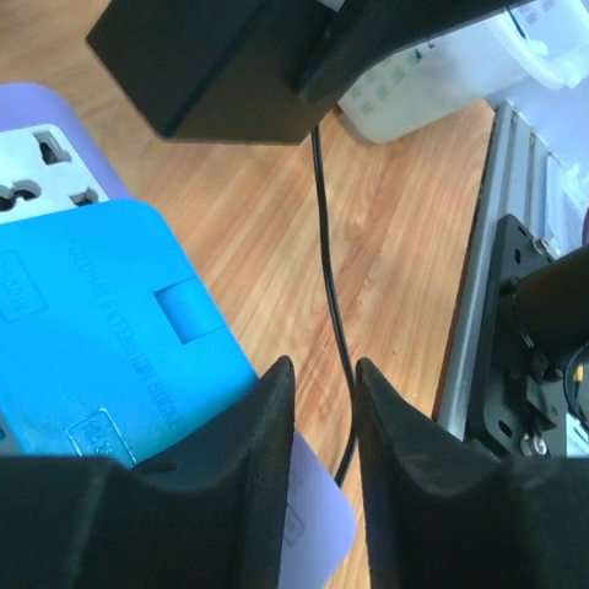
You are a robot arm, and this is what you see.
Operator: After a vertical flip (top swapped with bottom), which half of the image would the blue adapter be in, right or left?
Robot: left
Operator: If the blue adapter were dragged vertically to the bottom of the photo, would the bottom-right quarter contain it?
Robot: no
